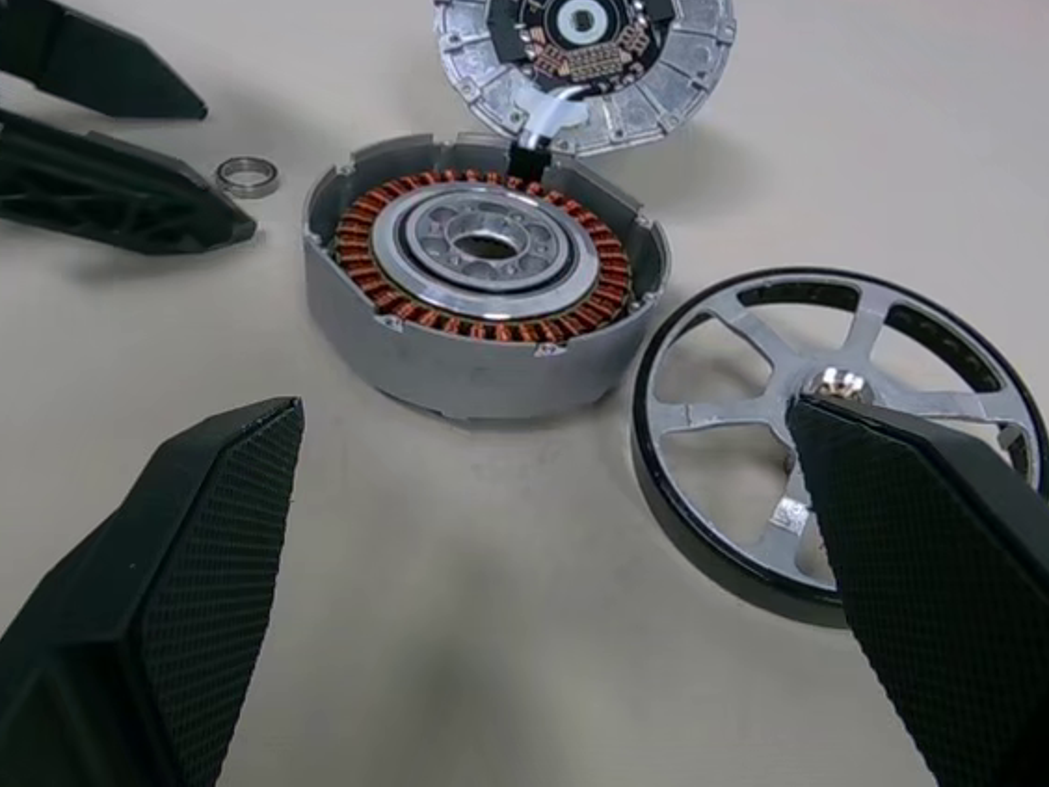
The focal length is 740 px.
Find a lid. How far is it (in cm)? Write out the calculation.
Pixel: (584, 19)
Endpoints: (436, 24), (735, 24)
Size in the image = 735 - 436 = 299 px
Actual size: about 9.0 cm
Depth = focal length * actual size / size in the image = 740 * 9.0 / 299 = 22.3 cm
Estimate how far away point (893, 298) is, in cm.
16.9
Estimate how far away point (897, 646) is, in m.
0.077
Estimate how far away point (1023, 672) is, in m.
0.061
